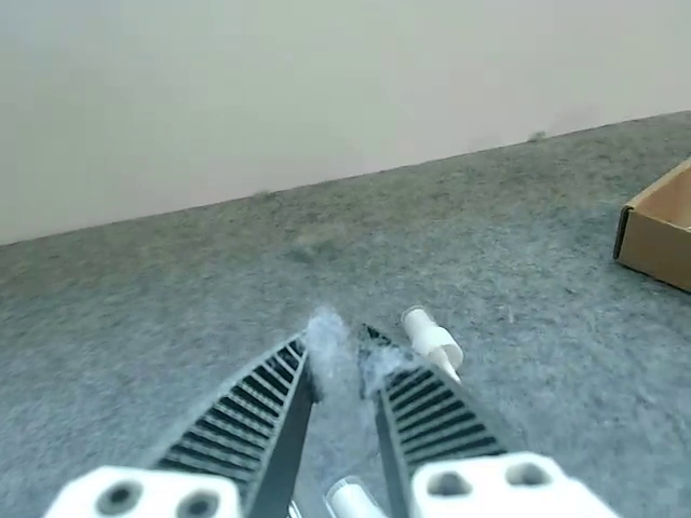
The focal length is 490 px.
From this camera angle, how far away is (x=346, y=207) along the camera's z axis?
0.419 metres

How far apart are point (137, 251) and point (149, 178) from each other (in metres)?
0.073

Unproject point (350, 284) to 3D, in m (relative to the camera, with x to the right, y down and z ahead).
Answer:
(0.003, 0.018, 0.334)

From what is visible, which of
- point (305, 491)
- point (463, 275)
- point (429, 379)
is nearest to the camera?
point (429, 379)

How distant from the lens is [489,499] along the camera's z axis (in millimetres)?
70

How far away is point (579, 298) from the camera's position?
0.291m

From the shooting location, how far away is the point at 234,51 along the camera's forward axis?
1.281 feet

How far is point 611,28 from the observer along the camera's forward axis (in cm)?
41.8

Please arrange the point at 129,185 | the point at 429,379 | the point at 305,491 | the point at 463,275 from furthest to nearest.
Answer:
the point at 129,185
the point at 463,275
the point at 305,491
the point at 429,379

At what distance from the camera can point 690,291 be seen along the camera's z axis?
27.8cm

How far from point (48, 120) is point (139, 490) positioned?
41.9 cm

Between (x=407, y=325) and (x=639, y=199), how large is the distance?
0.517ft

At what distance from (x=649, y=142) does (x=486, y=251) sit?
0.211 m

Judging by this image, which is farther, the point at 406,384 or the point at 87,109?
the point at 87,109

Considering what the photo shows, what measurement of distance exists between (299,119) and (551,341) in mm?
278

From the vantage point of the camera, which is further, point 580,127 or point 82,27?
point 580,127

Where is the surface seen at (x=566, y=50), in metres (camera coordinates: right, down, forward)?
(0.191, -0.180, 0.424)

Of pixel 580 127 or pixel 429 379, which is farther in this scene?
pixel 580 127

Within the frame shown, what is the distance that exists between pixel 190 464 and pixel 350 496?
0.436ft

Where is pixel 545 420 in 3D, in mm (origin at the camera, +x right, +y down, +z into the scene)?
(94, 76, 230)

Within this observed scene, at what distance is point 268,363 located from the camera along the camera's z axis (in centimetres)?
11.3

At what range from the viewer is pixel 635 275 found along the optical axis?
0.981 ft

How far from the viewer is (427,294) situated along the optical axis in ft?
1.031
